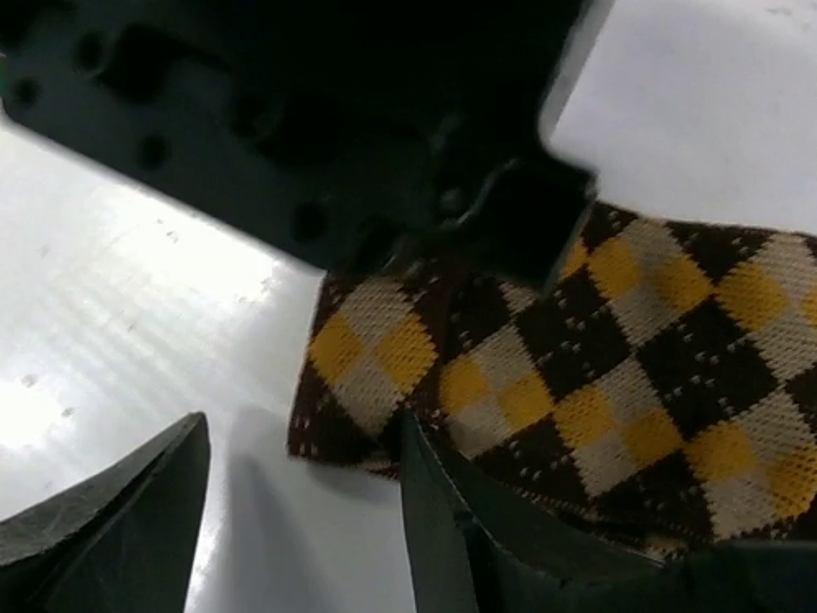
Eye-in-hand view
Sideways distance, fingertips to the brown-and-tan diamond-check sock (millimetres)? Format: JSON Use signs: + is right.
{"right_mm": 81}

How far does the arm still need to advance before the fingertips are even with the brown-and-tan diamond-check sock (millimetres)? Format: JSON
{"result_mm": 6}

